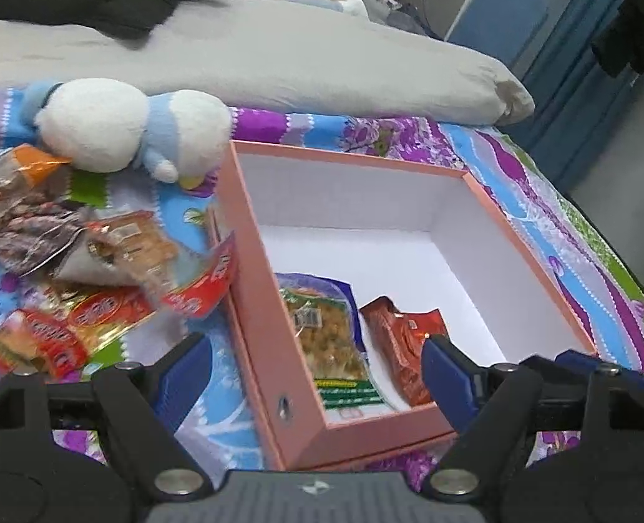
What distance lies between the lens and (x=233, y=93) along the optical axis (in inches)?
25.08

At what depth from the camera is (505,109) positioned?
1.134 metres

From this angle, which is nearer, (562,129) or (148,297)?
(148,297)

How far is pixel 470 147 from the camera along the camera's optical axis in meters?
0.950

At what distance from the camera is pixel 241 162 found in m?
0.469

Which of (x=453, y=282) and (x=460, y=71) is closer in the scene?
(x=453, y=282)

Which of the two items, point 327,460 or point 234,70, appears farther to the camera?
point 234,70

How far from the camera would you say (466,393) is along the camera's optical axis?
111mm

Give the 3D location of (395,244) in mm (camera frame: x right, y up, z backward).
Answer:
(99, 23, -622)

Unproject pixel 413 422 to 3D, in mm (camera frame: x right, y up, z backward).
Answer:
(66, -117, -319)

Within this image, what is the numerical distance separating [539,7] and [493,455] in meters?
1.952

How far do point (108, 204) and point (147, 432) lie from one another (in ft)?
1.522

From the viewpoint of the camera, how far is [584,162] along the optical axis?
2219 mm

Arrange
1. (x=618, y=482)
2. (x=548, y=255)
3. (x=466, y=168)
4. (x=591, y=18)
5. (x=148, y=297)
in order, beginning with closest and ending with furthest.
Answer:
(x=618, y=482)
(x=148, y=297)
(x=548, y=255)
(x=466, y=168)
(x=591, y=18)

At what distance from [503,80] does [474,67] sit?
91 mm

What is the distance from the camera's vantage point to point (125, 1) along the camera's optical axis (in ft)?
2.121

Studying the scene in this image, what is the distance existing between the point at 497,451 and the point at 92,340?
0.379 metres

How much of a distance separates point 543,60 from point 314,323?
8.112 ft

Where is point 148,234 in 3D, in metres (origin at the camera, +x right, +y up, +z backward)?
(-0.169, 0.026, -0.435)

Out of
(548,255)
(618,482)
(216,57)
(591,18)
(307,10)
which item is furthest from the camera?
(591,18)

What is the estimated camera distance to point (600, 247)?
2.935 ft

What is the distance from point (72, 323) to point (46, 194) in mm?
152

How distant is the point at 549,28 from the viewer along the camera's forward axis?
2091 millimetres
